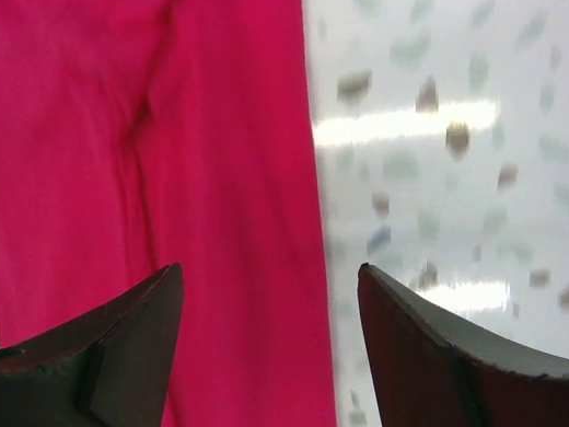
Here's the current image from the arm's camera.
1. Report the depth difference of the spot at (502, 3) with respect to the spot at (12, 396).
Relative to the camera, the spot at (502, 3) is deeper than the spot at (12, 396) by 17.5 cm.
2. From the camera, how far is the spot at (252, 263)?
From the viewpoint of this photo, the spot at (252, 263) is 24.8 cm away.
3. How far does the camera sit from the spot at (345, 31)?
Judging by eye, the spot at (345, 31) is 23.7 cm from the camera.
